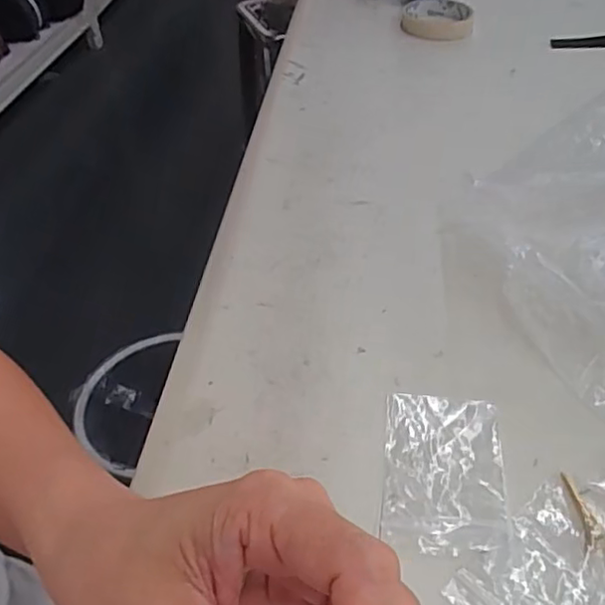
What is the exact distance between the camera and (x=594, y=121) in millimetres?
337

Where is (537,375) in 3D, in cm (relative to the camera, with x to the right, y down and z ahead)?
(13.8, 4.3, 34.2)

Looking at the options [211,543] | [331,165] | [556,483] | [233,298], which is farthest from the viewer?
[331,165]

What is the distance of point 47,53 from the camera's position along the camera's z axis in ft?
8.23

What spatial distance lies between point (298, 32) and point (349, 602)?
73.8 cm

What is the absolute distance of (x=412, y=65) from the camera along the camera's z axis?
26.69 inches

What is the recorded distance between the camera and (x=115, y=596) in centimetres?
17.6

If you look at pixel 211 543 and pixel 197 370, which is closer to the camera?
pixel 211 543

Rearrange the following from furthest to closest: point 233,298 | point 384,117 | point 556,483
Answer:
point 384,117 > point 233,298 > point 556,483

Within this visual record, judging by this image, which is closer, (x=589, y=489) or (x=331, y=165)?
(x=589, y=489)

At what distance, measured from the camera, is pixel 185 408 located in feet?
1.12

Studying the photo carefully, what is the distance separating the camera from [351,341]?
0.37 m

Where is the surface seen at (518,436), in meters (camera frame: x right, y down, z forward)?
(0.117, 0.072, 0.316)

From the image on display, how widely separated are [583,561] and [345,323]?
0.19m

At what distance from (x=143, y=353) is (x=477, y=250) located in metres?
0.75

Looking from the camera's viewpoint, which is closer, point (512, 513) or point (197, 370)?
point (512, 513)

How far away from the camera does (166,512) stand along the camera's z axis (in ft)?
0.63

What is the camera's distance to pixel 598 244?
14.79 inches

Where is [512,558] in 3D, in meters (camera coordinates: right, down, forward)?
(0.097, 0.118, 0.268)

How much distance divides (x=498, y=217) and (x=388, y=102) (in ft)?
0.78

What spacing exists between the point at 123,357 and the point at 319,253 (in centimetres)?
68.7

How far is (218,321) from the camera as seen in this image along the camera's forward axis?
0.39 meters

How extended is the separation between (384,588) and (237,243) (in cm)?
32.6
